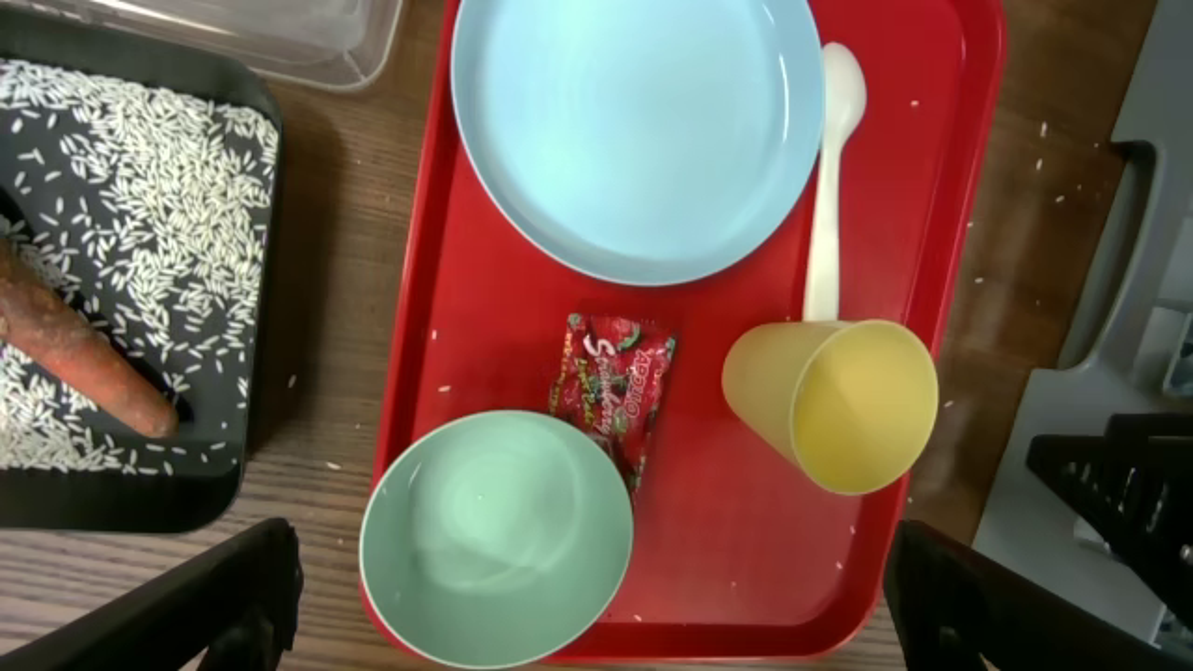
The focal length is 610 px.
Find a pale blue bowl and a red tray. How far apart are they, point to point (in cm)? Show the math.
Pale blue bowl: pixel (640, 103), depth: about 30.1 cm
Red tray: pixel (759, 550), depth: about 35.5 cm
Gap in the image plane: about 25.3 cm
Depth gap = 35.5 - 30.1 = 5.4 cm
Straight-line distance = sqrt(gap in the image plane^2 + depth gap^2) = sqrt(25.3^2 + 5.4^2) = 25.9 cm
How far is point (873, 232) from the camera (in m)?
0.347
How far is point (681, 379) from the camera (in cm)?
32.8
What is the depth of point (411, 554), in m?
0.295
